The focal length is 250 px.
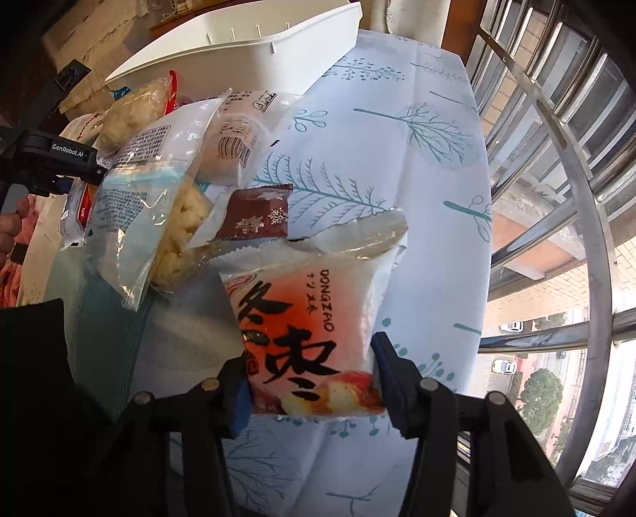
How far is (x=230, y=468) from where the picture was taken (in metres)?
0.119

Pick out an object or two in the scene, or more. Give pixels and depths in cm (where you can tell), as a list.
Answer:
- small brown sachet [254,215]: 12.8 cm
- basket [247,52]

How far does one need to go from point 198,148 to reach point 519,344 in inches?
12.30

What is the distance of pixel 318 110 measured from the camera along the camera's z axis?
19.6cm

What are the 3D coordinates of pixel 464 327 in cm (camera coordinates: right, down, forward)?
(9.7, 3.5, 13.8)

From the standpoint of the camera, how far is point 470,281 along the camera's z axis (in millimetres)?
146

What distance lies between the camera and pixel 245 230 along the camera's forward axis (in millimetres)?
120

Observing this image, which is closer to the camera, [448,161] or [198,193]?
[198,193]

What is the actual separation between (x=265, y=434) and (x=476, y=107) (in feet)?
1.277

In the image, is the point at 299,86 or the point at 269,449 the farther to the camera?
the point at 299,86

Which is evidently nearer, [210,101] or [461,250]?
[210,101]

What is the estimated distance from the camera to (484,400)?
0.063 meters

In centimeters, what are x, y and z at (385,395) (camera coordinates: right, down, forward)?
(2.6, 4.7, 8.4)

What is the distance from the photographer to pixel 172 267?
5.19 inches

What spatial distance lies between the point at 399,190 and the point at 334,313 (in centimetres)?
12.3

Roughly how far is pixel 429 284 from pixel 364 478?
0.450 ft

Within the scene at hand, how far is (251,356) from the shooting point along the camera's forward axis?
8.9cm

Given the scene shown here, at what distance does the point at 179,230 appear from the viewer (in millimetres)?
135
